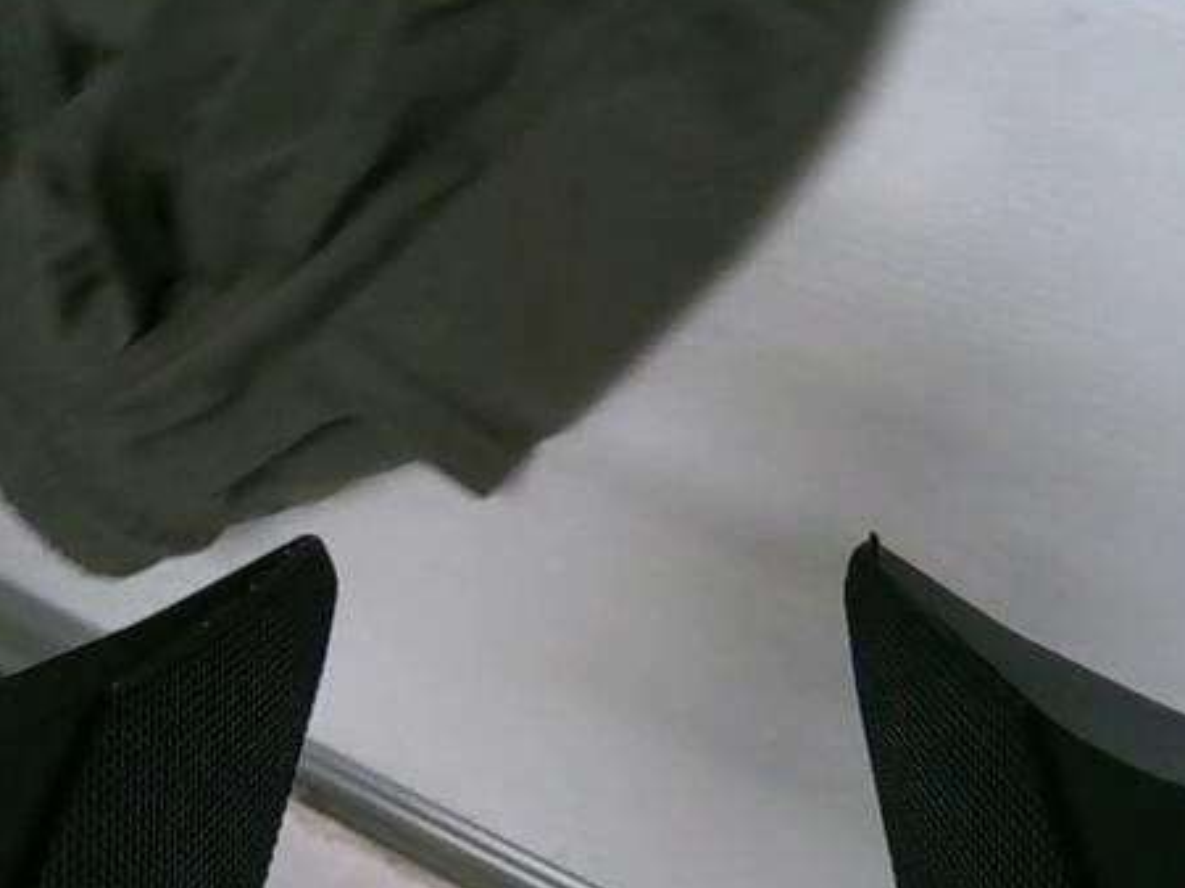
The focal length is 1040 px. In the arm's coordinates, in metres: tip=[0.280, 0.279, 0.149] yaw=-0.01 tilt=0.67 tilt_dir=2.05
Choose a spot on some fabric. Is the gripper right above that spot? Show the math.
Fabric: pixel (327, 125)
Going straight down, the gripper lands at: (788, 362)
Offset right in the image ≈ -0.115 m
Offset up in the image ≈ 0.058 m
Image right, in the arm's axes = (cos(yaw), sin(yaw)) = (cos(-0.01), sin(-0.01)) = (1.000, -0.010)
Image up, in the arm's axes = (-sin(yaw), cos(yaw)) = (0.010, 1.000)
Move = offset right * image right + offset up * image up = -0.115 * (1.000, -0.010) + 0.058 * (0.010, 1.000) = (-0.114, 0.059) m
New position = tip + move = (0.280, 0.279) + (-0.114, 0.059) = (0.166, 0.338) m
Length of the move = sqrt((-0.114)^2 + 0.059^2) = 0.128 m
Lined up (within 0.02 m)? 0.128 >= 0.02, so no
